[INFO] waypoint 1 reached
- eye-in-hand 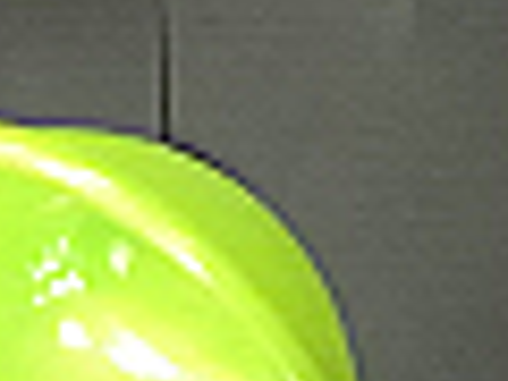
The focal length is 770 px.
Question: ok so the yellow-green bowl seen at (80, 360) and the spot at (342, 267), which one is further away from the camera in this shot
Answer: The spot at (342, 267).

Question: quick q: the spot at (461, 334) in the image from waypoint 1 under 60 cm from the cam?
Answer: Yes.

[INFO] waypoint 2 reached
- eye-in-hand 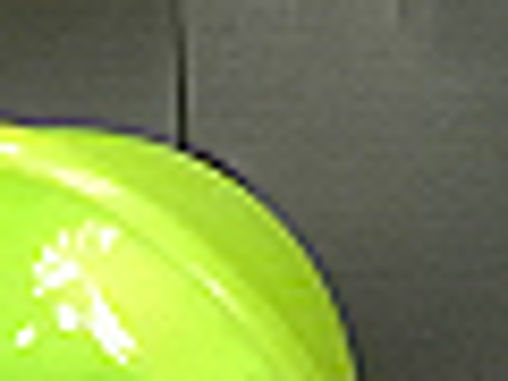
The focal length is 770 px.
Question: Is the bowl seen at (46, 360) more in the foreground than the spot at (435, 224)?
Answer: Yes.

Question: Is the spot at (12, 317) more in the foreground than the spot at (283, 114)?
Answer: Yes.

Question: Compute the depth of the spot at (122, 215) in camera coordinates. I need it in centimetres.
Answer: Around 11.3 cm.

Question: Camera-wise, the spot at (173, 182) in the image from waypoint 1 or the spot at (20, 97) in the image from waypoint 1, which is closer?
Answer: The spot at (173, 182) in the image from waypoint 1.

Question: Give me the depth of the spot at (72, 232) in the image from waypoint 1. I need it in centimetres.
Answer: Around 15.7 cm.

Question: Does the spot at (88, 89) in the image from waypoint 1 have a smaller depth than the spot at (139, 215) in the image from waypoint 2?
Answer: No.

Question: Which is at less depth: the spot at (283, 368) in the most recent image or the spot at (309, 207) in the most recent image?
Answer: The spot at (283, 368) in the most recent image.

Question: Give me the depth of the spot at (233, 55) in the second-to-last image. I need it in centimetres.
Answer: Around 44.0 cm.

